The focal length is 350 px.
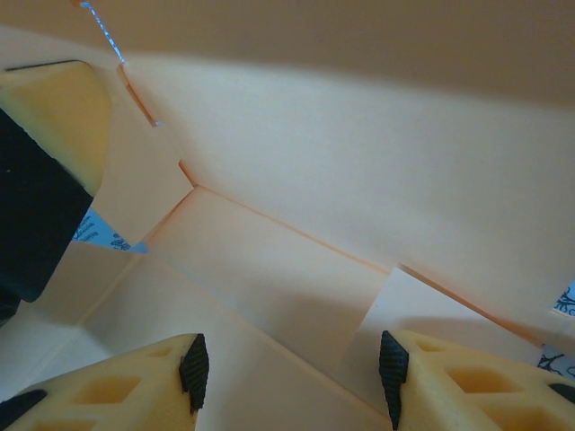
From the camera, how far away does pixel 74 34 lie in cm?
9.8

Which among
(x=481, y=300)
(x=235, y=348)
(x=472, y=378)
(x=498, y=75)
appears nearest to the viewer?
(x=498, y=75)

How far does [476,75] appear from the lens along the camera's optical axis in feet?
0.164

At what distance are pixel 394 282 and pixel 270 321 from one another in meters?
0.044

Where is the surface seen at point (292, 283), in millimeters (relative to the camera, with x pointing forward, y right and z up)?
(124, 1, -24)

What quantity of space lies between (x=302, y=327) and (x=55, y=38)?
112mm

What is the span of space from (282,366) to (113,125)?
3.84 inches

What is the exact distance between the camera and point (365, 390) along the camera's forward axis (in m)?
0.101

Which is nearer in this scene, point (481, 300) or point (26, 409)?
point (26, 409)

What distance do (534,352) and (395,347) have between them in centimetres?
4.2

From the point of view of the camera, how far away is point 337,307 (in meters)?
0.115

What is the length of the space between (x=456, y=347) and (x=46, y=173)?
110 millimetres

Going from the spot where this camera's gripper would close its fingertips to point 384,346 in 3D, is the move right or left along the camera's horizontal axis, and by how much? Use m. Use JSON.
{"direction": "right", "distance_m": 0.023}

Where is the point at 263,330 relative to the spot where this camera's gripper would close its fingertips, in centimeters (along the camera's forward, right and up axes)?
(2.7, -1.0, -0.4)

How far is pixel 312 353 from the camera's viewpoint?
4.37 inches

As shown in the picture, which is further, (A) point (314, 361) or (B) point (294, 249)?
(B) point (294, 249)

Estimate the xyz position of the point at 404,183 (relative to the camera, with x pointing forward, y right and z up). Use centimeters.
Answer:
(7.7, 2.5, 0.7)

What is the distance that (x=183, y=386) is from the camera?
2.96 inches

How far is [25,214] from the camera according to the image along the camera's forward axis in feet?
0.296

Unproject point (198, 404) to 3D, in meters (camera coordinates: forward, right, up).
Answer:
(0.086, -0.023, -0.047)

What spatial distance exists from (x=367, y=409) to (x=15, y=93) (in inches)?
4.75

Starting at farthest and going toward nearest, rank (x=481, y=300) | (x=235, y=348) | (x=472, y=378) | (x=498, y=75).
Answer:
(x=235, y=348)
(x=481, y=300)
(x=472, y=378)
(x=498, y=75)

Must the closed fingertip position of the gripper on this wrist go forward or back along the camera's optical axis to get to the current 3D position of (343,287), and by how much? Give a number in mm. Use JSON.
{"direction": "forward", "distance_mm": 24}

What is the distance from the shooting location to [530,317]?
88 millimetres

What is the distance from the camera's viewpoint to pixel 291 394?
0.354 ft

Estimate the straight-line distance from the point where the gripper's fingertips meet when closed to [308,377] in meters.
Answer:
0.022

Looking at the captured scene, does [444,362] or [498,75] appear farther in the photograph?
[444,362]
